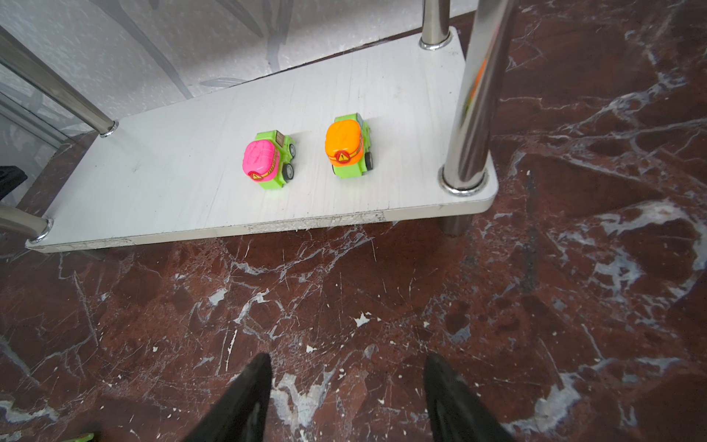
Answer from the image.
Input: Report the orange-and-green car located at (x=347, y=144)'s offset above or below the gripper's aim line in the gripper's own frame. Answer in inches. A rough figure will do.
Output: up by 2
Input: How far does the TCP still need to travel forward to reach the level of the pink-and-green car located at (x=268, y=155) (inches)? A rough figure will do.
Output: 5
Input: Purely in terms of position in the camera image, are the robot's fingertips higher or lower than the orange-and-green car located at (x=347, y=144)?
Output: lower
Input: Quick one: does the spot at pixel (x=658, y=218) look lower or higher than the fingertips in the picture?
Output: higher
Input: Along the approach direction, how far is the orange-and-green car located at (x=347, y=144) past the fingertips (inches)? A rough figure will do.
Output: 5
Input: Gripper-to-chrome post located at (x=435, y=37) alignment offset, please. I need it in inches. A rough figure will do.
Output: right by 4; up by 5
